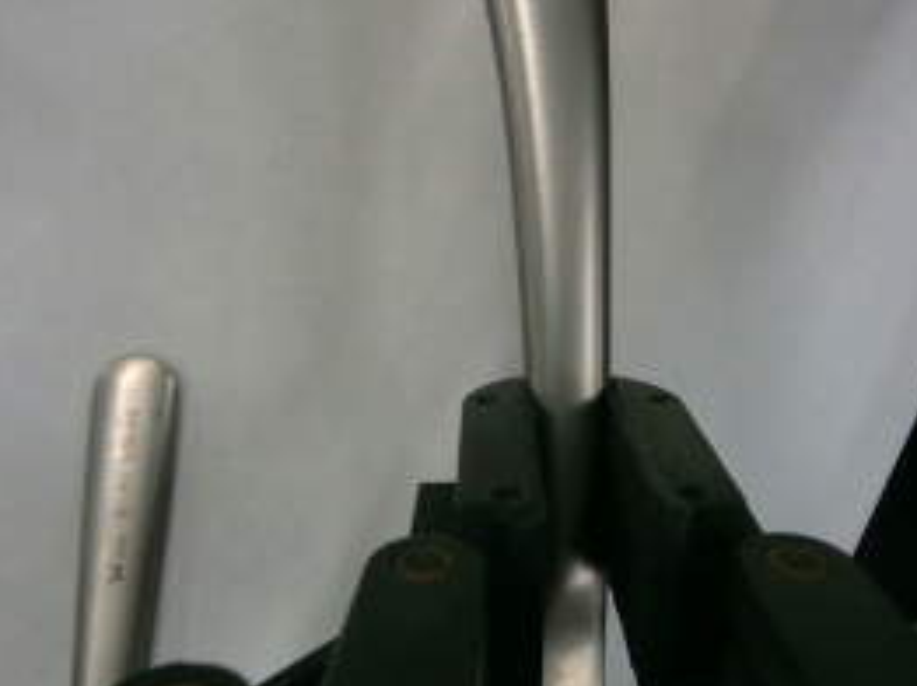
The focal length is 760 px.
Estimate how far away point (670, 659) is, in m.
0.074
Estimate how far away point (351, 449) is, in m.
0.141
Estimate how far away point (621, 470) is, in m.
0.087
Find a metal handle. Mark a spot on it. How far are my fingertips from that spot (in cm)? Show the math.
Where the fingertips would meet: pixel (568, 439), depth ≈ 11.4 cm
Metal handle: pixel (131, 449), depth ≈ 13.1 cm
Forward = object depth − fingertip depth = 13.1 − 11.4 = 1.7 cm
Right of the fingertips ≈ -7.4 cm
Down from the fingertips ≈ 0.3 cm
Distance = √(forward² + right² + down²) = √(1.7² + (-7.4)² + 0.3²) = 7.6 cm
